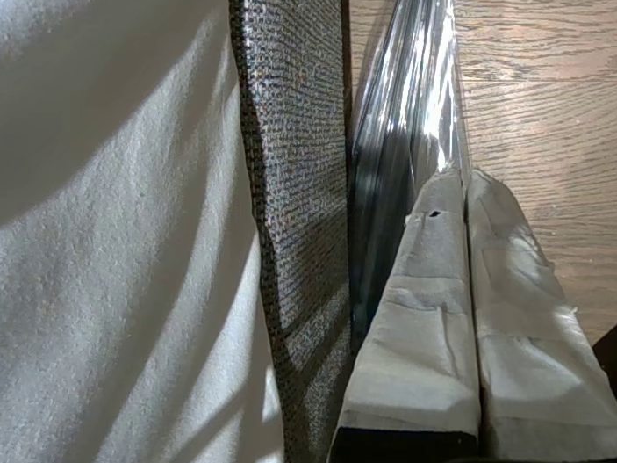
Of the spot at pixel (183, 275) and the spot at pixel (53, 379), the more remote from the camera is the spot at pixel (183, 275).
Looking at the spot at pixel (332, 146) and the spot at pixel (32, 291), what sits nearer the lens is the spot at pixel (32, 291).
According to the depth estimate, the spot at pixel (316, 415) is 339 mm from the camera.
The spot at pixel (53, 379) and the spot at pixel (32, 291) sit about 19 mm from each other.
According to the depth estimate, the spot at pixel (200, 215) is 193 mm from the camera.
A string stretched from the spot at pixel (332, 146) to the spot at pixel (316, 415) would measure 176 mm.
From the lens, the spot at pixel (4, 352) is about 117 mm away.
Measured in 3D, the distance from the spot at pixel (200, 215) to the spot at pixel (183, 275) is 22 mm.
